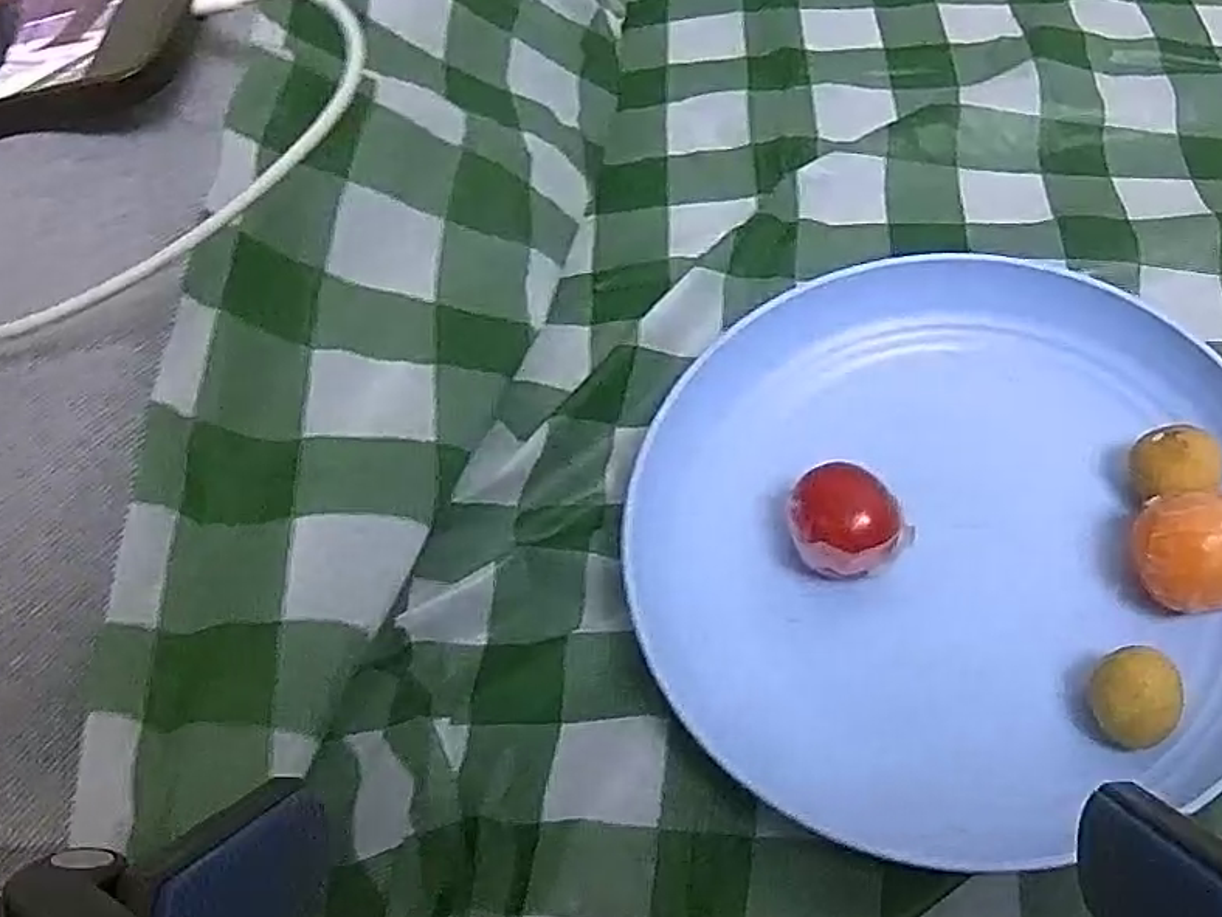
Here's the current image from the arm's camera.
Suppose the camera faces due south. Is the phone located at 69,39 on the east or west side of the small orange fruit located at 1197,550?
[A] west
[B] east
[B] east
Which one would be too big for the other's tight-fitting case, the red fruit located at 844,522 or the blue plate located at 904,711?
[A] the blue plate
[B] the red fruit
[A] the blue plate
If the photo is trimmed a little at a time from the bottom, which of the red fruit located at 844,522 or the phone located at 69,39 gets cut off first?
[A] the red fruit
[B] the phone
[A] the red fruit
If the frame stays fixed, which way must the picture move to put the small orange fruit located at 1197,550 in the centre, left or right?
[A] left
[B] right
[A] left
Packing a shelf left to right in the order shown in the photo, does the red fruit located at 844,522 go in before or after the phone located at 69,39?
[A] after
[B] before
[A] after
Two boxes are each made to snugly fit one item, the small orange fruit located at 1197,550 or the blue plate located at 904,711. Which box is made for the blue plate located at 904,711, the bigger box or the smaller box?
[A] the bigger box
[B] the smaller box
[A] the bigger box
